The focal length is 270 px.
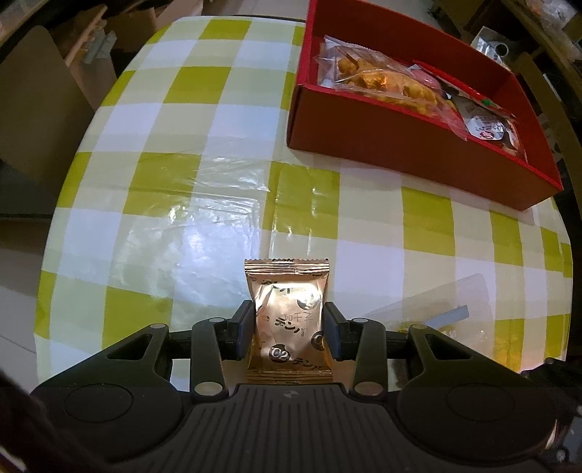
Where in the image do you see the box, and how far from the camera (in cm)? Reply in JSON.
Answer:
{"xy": [411, 145], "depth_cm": 18.2}

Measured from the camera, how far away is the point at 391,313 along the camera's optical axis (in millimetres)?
190

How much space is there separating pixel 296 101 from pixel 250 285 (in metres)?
0.12

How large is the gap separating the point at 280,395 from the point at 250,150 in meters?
0.19

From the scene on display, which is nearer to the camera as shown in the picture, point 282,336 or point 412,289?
point 282,336

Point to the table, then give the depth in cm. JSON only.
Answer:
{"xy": [181, 153], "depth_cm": 19.9}

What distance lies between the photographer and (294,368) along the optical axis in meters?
0.14

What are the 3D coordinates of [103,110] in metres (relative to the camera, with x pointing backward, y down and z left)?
(-0.202, -0.137, 0.190)

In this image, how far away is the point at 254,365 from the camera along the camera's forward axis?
0.466 feet

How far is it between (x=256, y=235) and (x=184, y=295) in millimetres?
67

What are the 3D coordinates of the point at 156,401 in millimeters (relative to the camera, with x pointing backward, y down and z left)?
(-52, 38, 32)

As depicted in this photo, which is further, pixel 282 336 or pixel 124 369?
pixel 282 336

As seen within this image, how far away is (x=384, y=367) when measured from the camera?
0.07 m

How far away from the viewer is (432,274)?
0.20m

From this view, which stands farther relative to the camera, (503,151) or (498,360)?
(498,360)

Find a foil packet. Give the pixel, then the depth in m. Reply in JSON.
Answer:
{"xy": [287, 316], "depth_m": 0.147}

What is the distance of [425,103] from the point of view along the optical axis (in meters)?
0.15

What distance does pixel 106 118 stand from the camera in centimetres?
20.0

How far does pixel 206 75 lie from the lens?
224 mm

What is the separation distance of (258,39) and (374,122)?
0.20 meters
